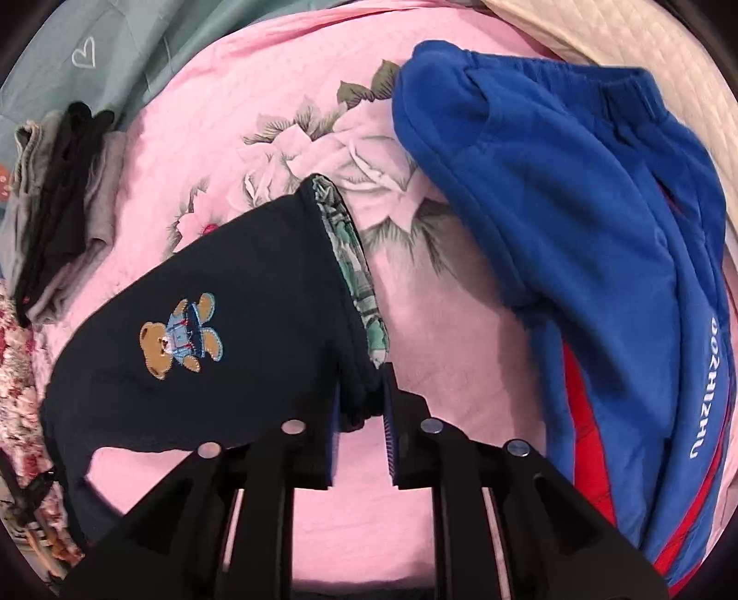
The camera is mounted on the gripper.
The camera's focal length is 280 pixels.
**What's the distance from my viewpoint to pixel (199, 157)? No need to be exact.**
18cm

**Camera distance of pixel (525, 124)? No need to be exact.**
10cm

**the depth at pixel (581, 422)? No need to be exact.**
9cm

